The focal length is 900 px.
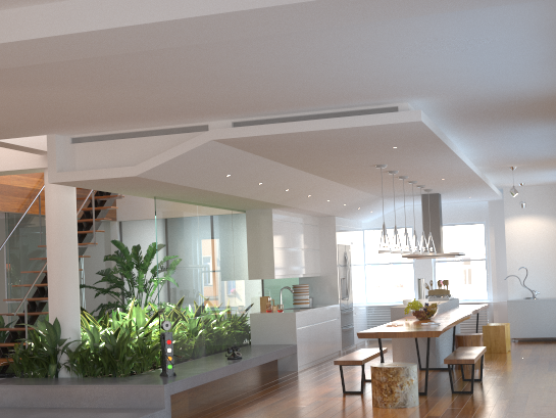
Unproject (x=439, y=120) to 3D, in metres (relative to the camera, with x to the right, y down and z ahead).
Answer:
(1.49, -0.82, 8.38)

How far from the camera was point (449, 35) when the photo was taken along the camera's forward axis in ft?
17.5

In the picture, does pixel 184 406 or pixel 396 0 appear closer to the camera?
pixel 396 0

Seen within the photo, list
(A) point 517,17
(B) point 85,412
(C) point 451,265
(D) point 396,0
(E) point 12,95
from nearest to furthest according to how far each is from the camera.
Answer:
(D) point 396,0
(A) point 517,17
(E) point 12,95
(B) point 85,412
(C) point 451,265

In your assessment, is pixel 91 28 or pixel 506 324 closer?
pixel 91 28

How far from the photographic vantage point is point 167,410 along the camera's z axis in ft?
27.5

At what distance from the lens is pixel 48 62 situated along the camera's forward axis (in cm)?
526

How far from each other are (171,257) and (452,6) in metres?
6.42

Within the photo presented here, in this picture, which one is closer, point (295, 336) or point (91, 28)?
point (91, 28)

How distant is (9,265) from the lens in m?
11.5

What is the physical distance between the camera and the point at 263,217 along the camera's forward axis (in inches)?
501

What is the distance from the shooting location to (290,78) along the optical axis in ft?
20.7

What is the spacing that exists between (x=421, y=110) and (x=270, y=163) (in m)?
2.52

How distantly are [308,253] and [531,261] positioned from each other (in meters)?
4.32

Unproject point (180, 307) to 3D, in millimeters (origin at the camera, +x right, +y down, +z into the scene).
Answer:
(-1137, 1138, 10463)

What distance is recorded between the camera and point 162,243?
399 inches

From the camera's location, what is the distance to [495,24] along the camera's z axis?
513 centimetres

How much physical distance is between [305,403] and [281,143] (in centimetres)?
287

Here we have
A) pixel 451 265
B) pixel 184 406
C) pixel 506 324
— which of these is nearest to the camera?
pixel 184 406

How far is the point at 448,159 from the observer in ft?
32.7

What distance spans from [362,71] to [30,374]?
5.39 meters

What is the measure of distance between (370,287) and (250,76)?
11.7 metres

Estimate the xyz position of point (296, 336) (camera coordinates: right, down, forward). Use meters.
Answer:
(0.25, 1.77, 12.47)
